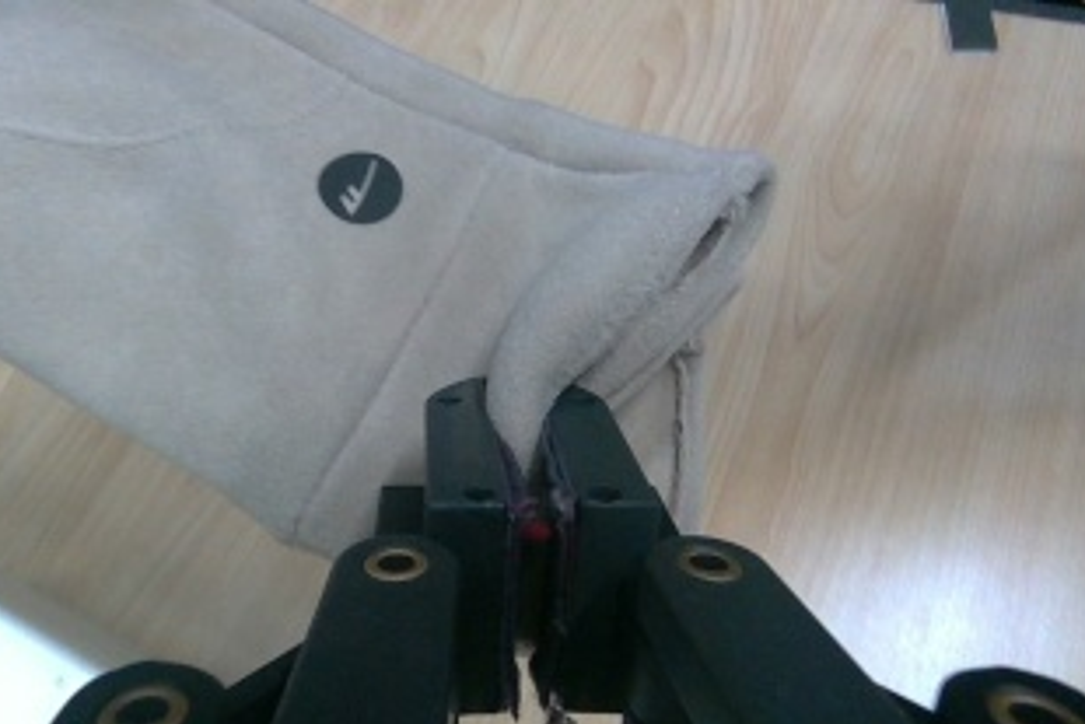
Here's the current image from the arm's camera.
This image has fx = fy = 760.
Right or left: which way would the small round dark badge need to move to be horizontally centred in the frame? Answer: right
Is the small round dark badge narrower than 3 cm or not? (yes/no) Answer: yes
Does the glove need moving right or left to be centred horizontally in the frame? Answer: right
